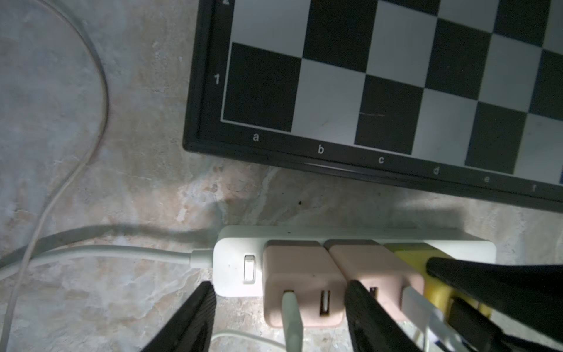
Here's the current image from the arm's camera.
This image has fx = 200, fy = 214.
Q: What is the distance between the end pink charger at (302, 274) and the white power strip at (231, 268), measured point to point? Tell me briefly.
A: I'd say 56 mm.
Q: Camera distance of the white plug at (291, 314)? Tell me briefly.
A: 83 mm from the camera.
Q: Given point (283, 47) and the end pink charger at (302, 274), return the one farther from the camera. Tell me briefly.
A: Point (283, 47), it's more distant.
Q: Distance from the chessboard at (396, 76) to the white plug at (291, 314)? Tell me briefly.
A: It's about 136 mm.
Q: how far away is the white power strip at (231, 268) from the camera in this shot
Tell me briefly.
A: About 129 mm.
Q: What's the depth to the chessboard at (396, 76)? Tell me briefly.
A: 121 mm.
Q: how far away is point (510, 35) from the camera in this shot
Tell me briefly.
A: It's about 127 mm away.
Q: Looking at this photo, what's the depth of point (342, 276)? Tell me briefly.
A: 96 mm or so.
